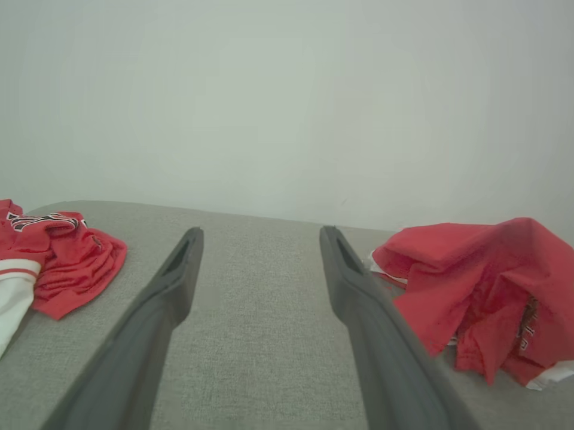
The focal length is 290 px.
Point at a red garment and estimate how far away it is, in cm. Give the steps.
Position in the image: (489, 273)
Endpoints: (464, 224), (525, 384)
Apparent size = √((525 - 464)² + (384 - 224)²) = 171 px
True size ≈ 16.3 cm
Depth = focal length × true size / apparent size = 290 × 16.3 / 171 = 27.6 cm
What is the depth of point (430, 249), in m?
0.300
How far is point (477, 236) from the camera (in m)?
0.262
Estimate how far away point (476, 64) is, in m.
0.591
